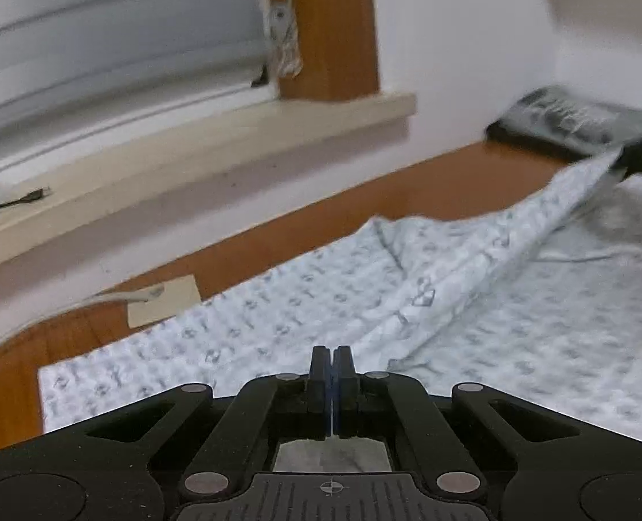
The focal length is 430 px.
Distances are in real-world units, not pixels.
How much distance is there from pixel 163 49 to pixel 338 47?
0.19 metres

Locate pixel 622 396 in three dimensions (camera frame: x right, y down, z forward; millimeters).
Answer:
(173, 79, 193)

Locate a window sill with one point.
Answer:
[150, 181]

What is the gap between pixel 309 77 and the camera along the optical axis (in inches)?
18.17

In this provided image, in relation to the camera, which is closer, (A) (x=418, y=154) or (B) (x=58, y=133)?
(B) (x=58, y=133)

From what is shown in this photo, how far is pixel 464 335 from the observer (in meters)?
0.25

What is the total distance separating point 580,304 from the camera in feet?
0.87

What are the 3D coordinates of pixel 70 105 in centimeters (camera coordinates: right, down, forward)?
(-25.1, -15.4, 35.7)

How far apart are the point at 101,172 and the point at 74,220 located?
52 mm

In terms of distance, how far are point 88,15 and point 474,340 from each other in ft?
1.45

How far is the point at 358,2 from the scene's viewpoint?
40.8cm

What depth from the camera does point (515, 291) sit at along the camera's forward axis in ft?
0.93

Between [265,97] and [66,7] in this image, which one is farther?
[265,97]

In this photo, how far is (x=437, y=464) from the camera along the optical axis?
0.208 feet

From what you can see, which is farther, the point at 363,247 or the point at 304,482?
the point at 363,247

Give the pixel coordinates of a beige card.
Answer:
[163,308]

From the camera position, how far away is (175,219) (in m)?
0.41

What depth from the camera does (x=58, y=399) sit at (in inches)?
8.57

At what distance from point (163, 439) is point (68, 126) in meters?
0.40
